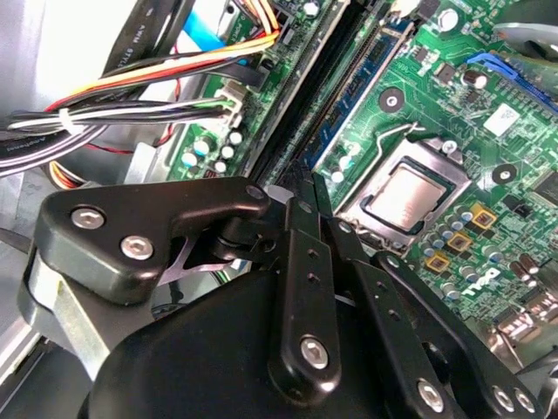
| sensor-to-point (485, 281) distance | 219 millimeters |
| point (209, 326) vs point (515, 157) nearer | point (209, 326) |
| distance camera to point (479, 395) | 83 millimeters |
